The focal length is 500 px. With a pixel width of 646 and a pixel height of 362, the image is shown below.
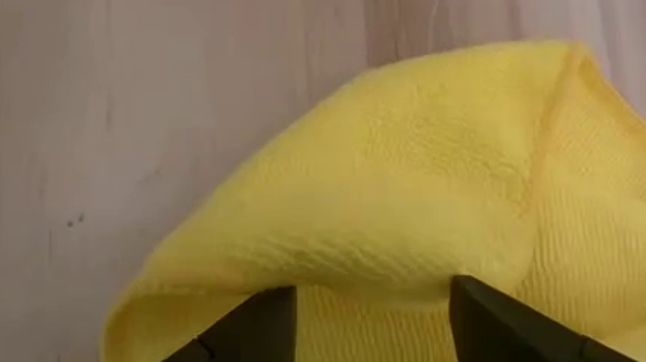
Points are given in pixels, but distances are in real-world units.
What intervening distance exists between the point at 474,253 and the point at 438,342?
1.01 inches

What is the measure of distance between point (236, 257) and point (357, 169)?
35 mm

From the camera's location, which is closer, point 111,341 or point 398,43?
point 111,341

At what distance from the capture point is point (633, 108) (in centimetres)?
16.5

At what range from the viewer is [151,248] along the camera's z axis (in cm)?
12.0

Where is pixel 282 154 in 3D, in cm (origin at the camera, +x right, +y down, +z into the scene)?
(-0.9, -0.6, 11.6)

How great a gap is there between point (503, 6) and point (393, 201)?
85 millimetres

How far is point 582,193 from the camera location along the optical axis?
0.141 metres

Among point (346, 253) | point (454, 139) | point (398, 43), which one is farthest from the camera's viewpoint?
point (398, 43)

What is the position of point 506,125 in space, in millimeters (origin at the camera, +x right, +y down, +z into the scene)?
(49, -15, 131)

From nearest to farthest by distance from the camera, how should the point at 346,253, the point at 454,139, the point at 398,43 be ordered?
the point at 346,253, the point at 454,139, the point at 398,43

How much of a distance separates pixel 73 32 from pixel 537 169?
0.124 metres

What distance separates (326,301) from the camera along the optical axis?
0.121m

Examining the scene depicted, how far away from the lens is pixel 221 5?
13.5 centimetres

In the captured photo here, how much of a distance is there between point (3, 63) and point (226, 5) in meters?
0.055

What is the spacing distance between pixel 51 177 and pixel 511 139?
114 mm

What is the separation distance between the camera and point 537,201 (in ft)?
0.436

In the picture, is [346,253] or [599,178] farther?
[599,178]

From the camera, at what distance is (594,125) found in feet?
0.491

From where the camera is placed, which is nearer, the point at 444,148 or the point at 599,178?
the point at 444,148

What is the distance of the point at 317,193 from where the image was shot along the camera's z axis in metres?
0.111

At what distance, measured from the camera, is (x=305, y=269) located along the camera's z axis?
10.4cm

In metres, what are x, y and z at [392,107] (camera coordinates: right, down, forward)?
(0.018, -0.018, 0.126)
